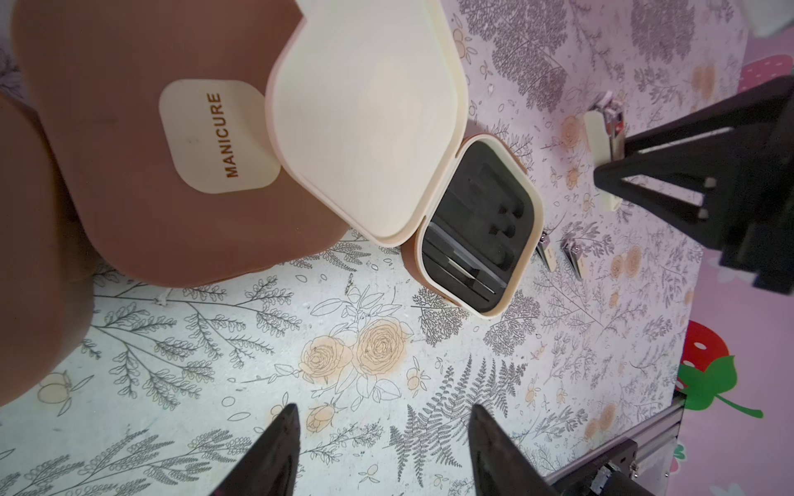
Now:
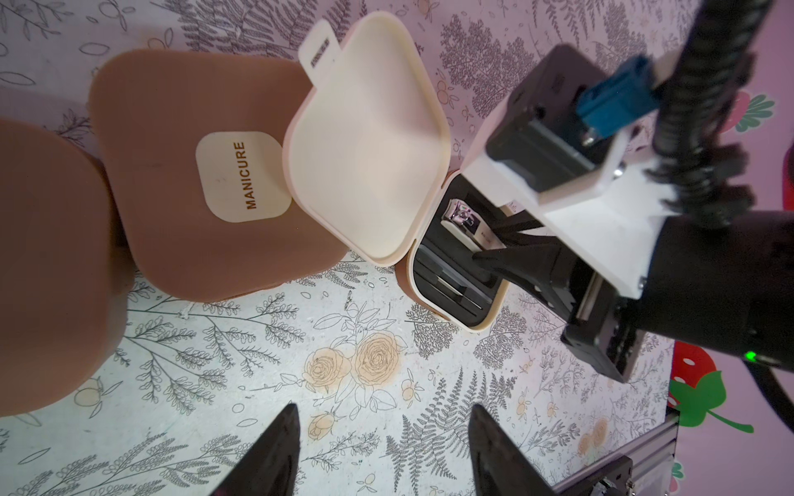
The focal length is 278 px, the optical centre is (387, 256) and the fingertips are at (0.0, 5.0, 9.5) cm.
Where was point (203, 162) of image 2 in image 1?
[169, 118]
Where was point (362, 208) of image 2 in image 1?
[365, 178]
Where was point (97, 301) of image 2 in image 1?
[45, 288]
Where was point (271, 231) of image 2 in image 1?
[257, 204]
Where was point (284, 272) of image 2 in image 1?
[275, 252]
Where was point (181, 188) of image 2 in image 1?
[143, 150]
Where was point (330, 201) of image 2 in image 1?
[326, 168]
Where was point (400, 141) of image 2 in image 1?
[409, 97]
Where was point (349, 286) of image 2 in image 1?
[350, 269]
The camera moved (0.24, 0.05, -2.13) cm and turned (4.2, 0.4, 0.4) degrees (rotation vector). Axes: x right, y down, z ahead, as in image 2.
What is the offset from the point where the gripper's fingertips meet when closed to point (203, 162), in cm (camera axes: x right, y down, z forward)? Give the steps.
In image 1: (169, 118)
Lens distortion: small
Corrected for the turn = (169, 118) rotated by (-4.2, -0.4, -0.4) degrees = (172, 143)
Disparity in x = 172 − 203 = -31 px
Pixels from centre = 172 − 387 = -215 px
Depth = (focal length × move right − pixels from centre × move ahead) ÷ disparity = (278 × 0.24 − (-215) × (-2.13)) ÷ (-31) = (66.72 − 457.95) ÷ (-31) = -391.23 ÷ (-31) = 12.6 cm
Right of the camera ≈ -8.3 cm
Down from the camera ≈ -4.0 cm
From the fingertips = (right, down, depth) − fingertips = (-8.3, -4.0, 12.6) − (0.0, 5.0, 9.5) = (-8.3, -9.0, 3.1) cm
Between the fingers? no
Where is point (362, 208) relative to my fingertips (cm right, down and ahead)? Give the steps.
In image 1: (365, 178)
Lens distortion: small
Corrected for the turn = (365, 178) rotated by (-4.2, -0.4, -0.4) degrees = (363, 200)
Disparity in y = 200 − 208 = -8 px, too small to triangulate
Depth ≈ 15.3 cm
Right of the camera = (x − centre x) × depth ÷ focal length = (362 − 387) × 15.3 ÷ 278 = -1.4 cm
Down from the camera = (y − centre y) × depth ÷ focal length = (208 − 256) × 15.3 ÷ 278 = -2.6 cm
From the fingertips = (right, down, depth) − fingertips = (-1.4, -2.6, 15.3) − (0.0, 5.0, 9.5) = (-1.4, -7.6, 5.8) cm
Between the fingers? no
